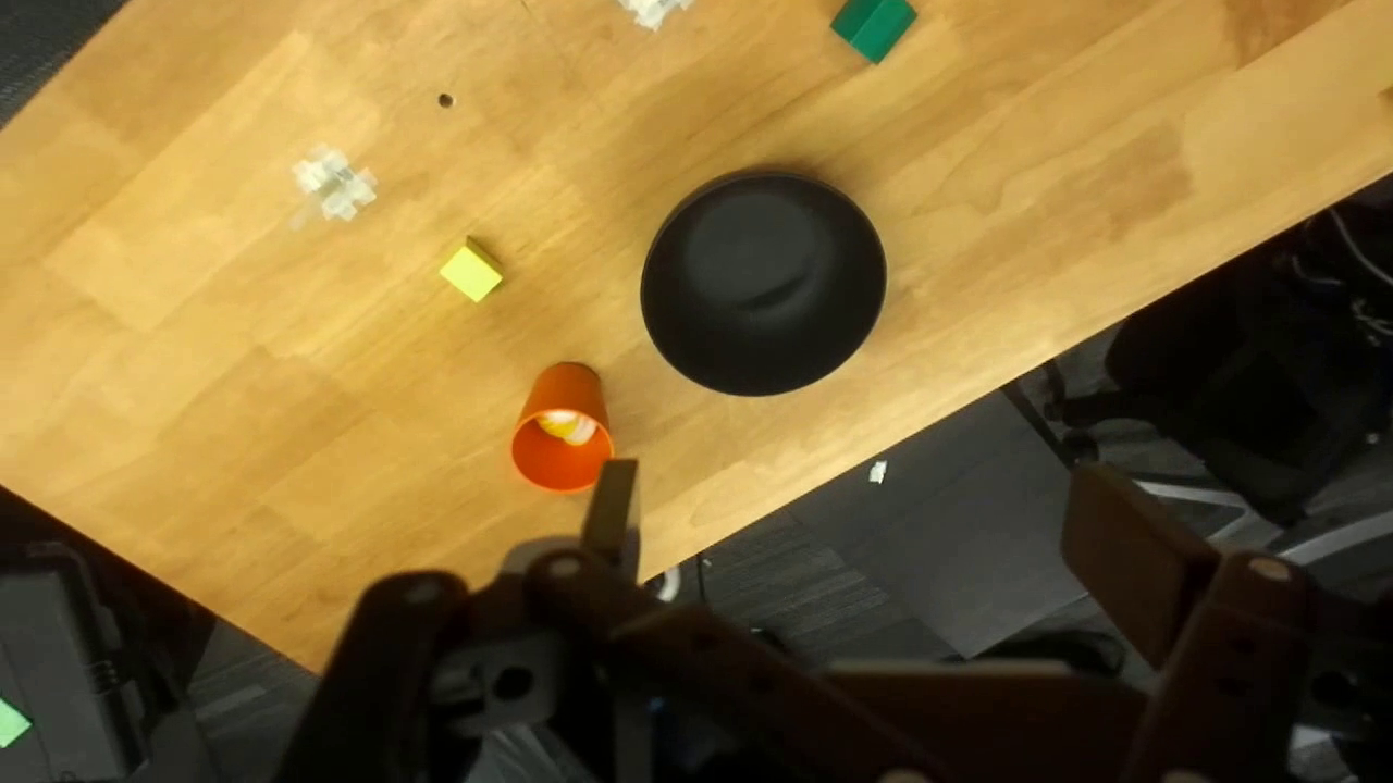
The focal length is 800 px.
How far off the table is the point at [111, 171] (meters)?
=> 0.000 m.
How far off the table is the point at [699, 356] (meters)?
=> 0.046 m.
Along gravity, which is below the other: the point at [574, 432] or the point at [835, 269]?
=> The point at [835, 269].
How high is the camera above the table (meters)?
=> 0.554 m.
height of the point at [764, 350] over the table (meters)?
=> 0.028 m.
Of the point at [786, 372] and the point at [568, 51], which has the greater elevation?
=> The point at [786, 372].
